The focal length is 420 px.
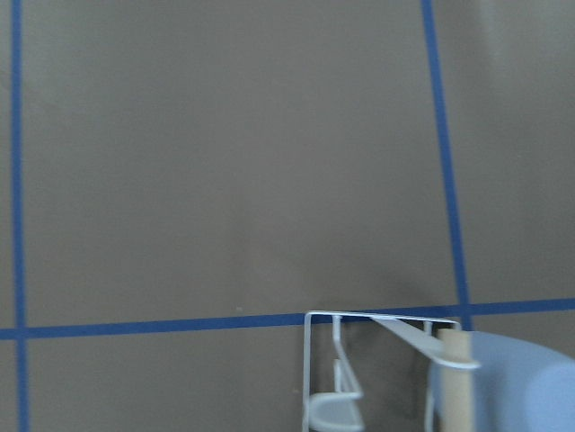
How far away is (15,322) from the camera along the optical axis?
1.265 feet

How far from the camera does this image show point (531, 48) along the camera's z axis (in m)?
0.40

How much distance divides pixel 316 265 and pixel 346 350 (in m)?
0.08

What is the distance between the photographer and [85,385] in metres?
0.38

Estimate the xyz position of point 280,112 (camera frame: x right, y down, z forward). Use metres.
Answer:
(-0.006, -0.100, 0.398)

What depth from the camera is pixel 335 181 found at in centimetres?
39.0

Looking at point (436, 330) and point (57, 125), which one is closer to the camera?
point (436, 330)

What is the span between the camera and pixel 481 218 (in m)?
0.38

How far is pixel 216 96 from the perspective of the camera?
40.1 centimetres

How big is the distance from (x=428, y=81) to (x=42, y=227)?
0.39 m

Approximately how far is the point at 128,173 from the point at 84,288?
11.5cm

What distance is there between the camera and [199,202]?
1.286ft

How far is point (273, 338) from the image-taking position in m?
0.38

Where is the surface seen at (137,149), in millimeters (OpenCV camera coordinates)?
(-143, -65, 398)

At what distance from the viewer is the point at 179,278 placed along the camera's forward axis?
38.5 cm

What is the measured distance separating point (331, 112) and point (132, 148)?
193 mm

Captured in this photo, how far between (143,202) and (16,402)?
0.707 ft

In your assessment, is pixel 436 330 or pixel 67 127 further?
pixel 67 127

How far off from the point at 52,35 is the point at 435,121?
383 millimetres

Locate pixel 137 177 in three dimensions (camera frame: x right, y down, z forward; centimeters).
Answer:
(-14.2, -3.8, 39.6)
